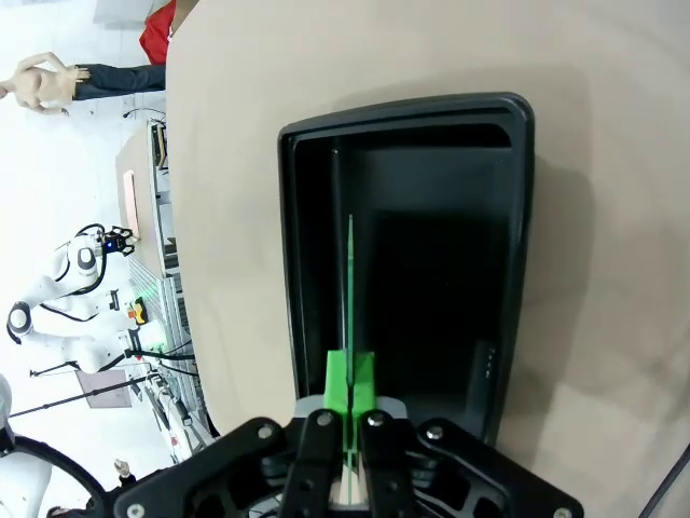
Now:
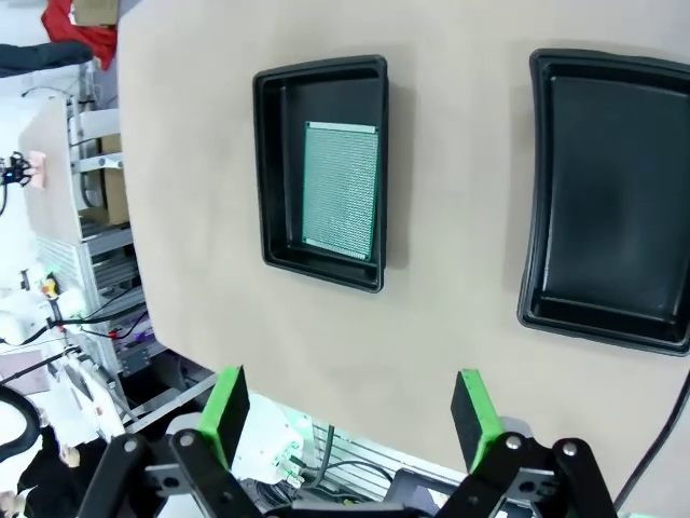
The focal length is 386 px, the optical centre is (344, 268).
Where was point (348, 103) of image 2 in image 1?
[447, 189]
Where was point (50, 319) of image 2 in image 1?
[128, 350]
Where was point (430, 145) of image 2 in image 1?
[611, 306]
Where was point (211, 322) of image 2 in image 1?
hidden
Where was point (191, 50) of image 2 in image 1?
[225, 83]
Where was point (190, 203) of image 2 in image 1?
[232, 293]
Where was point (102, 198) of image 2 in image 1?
hidden
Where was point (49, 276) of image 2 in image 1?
[137, 301]
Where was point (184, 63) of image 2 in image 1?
[220, 101]
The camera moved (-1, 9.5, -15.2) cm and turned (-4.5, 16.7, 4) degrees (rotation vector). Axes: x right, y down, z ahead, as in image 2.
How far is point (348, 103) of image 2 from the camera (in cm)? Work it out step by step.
Match in image 1: (447, 189)
Lens distortion: too large to triangulate
Depth by eye ≈ 31.3 cm
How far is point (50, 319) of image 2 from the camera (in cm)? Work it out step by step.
Match in image 1: (128, 350)
Lens distortion: too large to triangulate
Depth by eye ≈ 123.7 cm
